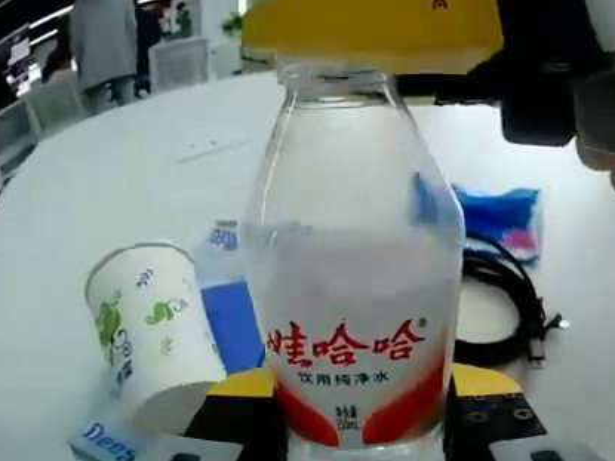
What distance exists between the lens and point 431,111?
57.2 centimetres

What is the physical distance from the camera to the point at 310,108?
0.07m

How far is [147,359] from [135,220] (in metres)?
0.24

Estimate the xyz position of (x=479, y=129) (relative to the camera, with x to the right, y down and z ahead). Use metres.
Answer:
(0.315, -0.192, 0.503)

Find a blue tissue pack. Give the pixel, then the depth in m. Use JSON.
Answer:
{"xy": [498, 218], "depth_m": 0.252}

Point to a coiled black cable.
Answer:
[503, 307]

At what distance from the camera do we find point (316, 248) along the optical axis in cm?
6.4

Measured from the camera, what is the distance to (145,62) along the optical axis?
5.543ft

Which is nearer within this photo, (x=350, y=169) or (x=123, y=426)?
(x=350, y=169)

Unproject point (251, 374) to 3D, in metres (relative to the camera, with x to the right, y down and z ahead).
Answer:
(-0.021, 0.050, 0.101)

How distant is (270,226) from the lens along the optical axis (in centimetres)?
6.8

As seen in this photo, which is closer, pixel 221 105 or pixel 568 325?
pixel 568 325

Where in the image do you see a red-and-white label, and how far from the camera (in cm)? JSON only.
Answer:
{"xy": [354, 314], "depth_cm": 6.5}

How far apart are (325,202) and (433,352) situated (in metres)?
0.04

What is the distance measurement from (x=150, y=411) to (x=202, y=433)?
0.06 m

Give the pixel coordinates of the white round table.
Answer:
(73,188)

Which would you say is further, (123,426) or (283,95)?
(283,95)

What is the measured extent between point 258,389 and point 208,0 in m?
5.67

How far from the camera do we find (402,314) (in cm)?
6.5

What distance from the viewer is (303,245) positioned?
2.56 inches

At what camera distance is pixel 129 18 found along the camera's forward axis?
138.4 centimetres
